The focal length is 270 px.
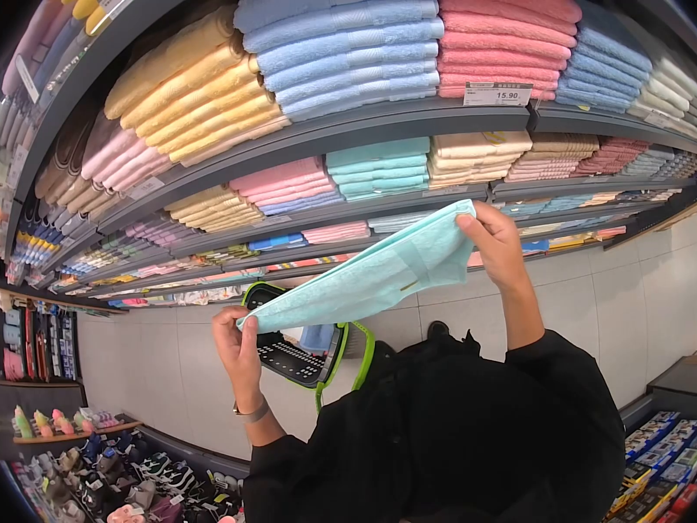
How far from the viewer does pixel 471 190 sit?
528mm

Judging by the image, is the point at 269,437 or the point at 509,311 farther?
the point at 269,437

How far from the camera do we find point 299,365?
119.7 centimetres

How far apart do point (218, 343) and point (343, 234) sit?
0.548 metres

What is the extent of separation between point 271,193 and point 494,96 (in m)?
0.432

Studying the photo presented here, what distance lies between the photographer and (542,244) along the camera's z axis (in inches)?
42.51

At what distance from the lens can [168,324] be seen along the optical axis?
5.362 ft

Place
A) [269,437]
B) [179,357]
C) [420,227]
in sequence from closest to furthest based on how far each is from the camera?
1. [420,227]
2. [269,437]
3. [179,357]

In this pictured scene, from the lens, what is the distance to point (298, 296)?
33.4cm

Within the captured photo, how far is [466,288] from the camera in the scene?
1.372 metres

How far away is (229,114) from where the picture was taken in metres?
0.278

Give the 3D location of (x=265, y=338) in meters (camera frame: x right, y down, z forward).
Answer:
(-0.474, 0.438, 1.425)

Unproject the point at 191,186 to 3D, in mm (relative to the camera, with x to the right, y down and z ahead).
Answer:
(-285, -134, 414)

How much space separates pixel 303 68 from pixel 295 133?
4.36 inches

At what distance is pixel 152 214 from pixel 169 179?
16.7 centimetres

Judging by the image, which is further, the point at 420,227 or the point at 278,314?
the point at 278,314

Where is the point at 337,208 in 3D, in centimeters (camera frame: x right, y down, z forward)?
(-2.6, -12.2, 61.6)

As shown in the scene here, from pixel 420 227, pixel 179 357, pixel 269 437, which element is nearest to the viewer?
pixel 420 227

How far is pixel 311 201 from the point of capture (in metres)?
0.563

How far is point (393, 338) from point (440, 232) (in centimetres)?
123.9

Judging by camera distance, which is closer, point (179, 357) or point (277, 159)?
point (277, 159)

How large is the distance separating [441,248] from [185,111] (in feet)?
1.195

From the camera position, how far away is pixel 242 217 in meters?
0.585
